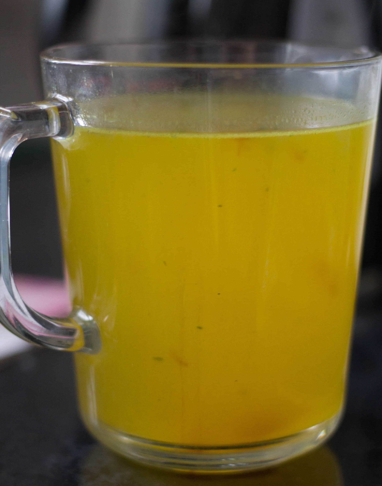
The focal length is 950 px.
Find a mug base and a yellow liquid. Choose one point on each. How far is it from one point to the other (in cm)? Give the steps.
Mug base: pixel (213, 453), depth ≈ 22.8 cm
Yellow liquid: pixel (215, 277), depth ≈ 21.6 cm
Difference across the image ≈ 4.3 cm
Depth difference = 22.8 - 21.6 = 1.2 cm
Total distance = √(difference across the image² + depth difference²) = √(4.3² + 1.2²) = 4.5 cm
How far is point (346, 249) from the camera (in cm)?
23.0
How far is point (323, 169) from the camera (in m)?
0.22
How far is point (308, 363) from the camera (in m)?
0.23
